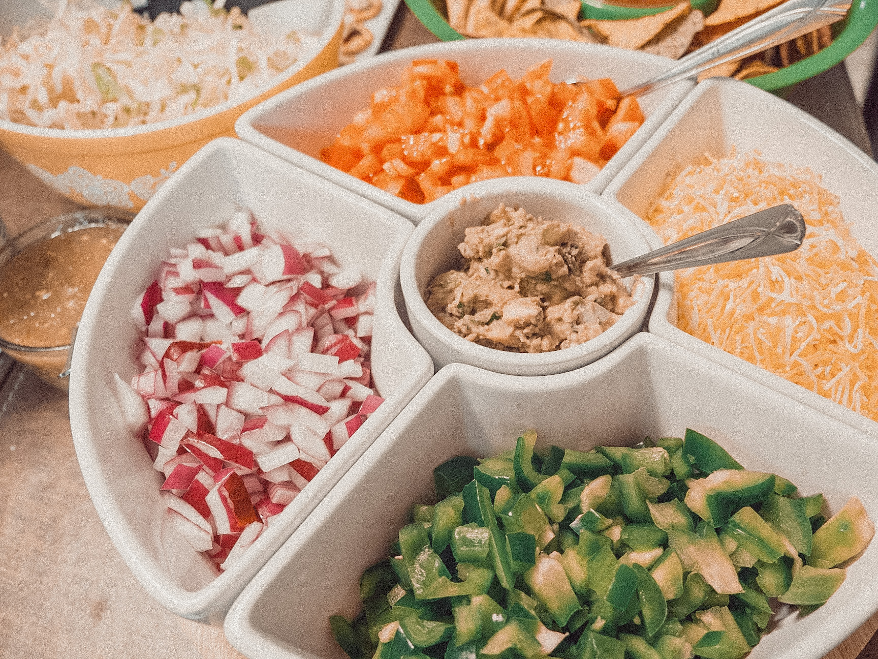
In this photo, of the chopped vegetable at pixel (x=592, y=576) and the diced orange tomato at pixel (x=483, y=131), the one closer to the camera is the chopped vegetable.
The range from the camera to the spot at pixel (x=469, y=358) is 34.6cm.
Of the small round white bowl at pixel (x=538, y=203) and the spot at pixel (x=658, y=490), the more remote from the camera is the small round white bowl at pixel (x=538, y=203).
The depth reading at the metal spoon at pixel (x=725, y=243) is 34.2cm.
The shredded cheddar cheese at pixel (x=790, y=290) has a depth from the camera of 36.5cm.
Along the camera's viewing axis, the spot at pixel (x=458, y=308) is 36.1cm out.
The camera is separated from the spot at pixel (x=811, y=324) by 35.8cm.
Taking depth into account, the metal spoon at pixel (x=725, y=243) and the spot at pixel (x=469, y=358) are 10.7cm apart.
